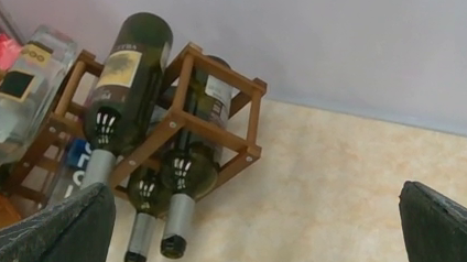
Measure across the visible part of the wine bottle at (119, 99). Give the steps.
Actual size: about 7.2 cm
Endpoints: (92, 91), (152, 110)
Size in the image = sqrt((152 - 92)^2 + (110 - 91)^2) = 63 px
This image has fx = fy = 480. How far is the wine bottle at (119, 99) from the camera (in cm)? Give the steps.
Depth = focal length * actual size / size in the image = 480 * 7.2 / 63 = 54.9 cm
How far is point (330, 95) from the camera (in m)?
0.83
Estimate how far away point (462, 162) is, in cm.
72.7
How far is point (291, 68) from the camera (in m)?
0.82
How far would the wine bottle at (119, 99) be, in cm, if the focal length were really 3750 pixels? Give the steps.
Depth = focal length * actual size / size in the image = 3750 * 7.2 / 63 = 428.6 cm
